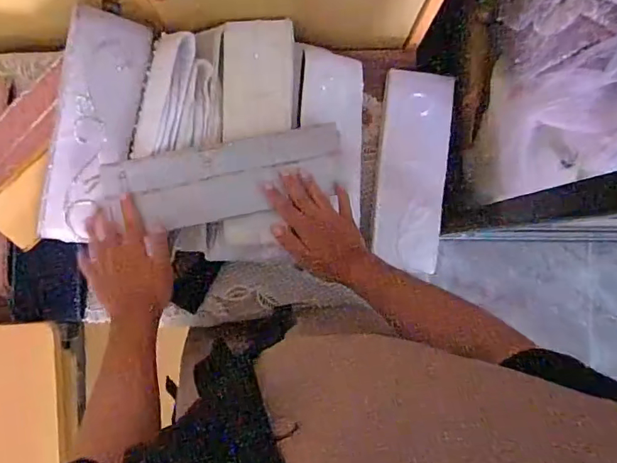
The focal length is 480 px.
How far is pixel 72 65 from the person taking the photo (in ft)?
1.931

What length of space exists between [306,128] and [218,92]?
0.125 meters

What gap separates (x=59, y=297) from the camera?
678 mm

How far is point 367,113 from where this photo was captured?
73.4cm

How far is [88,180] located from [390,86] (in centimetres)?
42.5

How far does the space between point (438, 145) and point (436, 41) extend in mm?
154

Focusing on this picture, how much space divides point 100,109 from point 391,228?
416 millimetres

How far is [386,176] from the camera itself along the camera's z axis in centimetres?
67.8

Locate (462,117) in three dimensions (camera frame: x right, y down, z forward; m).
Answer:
(0.229, -0.170, 0.718)

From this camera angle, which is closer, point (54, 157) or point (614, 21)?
point (614, 21)

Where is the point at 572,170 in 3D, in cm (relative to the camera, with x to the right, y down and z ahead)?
(36.1, -8.3, 65.9)

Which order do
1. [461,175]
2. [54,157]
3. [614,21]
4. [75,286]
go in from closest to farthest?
[614,21], [54,157], [75,286], [461,175]

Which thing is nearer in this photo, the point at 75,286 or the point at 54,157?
the point at 54,157

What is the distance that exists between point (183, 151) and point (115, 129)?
0.371 feet

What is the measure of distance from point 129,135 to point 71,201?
0.375 feet

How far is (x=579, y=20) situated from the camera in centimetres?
51.5

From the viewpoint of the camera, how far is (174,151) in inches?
23.32

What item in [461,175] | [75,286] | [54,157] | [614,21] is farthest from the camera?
[461,175]

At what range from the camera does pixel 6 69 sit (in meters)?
0.721

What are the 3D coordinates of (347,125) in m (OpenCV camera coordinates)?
(0.053, -0.145, 0.661)

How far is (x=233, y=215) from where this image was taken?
0.623 meters

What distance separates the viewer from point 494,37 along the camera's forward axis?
63.1cm

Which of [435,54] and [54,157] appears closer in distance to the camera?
[54,157]
